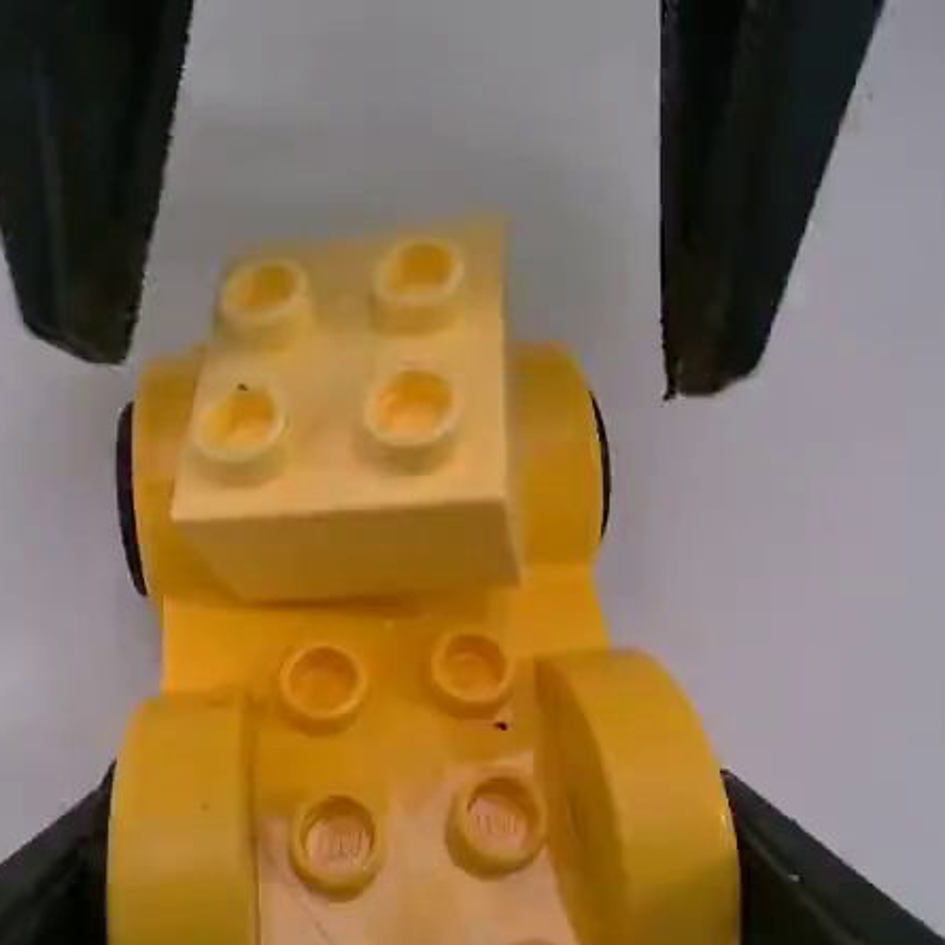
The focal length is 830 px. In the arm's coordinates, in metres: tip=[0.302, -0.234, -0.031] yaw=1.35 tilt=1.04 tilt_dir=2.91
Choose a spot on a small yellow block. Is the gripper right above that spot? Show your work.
Small yellow block: pixel (347, 451)
Going straight down, the gripper lands at: (419, 818)
Gap right in the image ≈ -0.007 m
Gap up in the image ≈ 0.024 m
Image right, in the arm's axes = (cos(yaw), sin(yaw)) = (cos(1.35), sin(1.35)) = (0.219, 0.976)
Image up, in the arm's axes = (-sin(yaw), cos(yaw)) = (-0.976, 0.219)
Move = gap right × image right + gap up × image up = -0.007 × (0.219, 0.976) + 0.024 × (-0.976, 0.219) = (-0.025, -0.002) m
New position = tip + move = (0.302, -0.234) + (-0.025, -0.002) = (0.277, -0.236) m
Distance to move = √((-0.025)² + (-0.002)²) = 0.025 m
Lined up (within 0.02 m)? 0.025 ≥ 0.02, so no
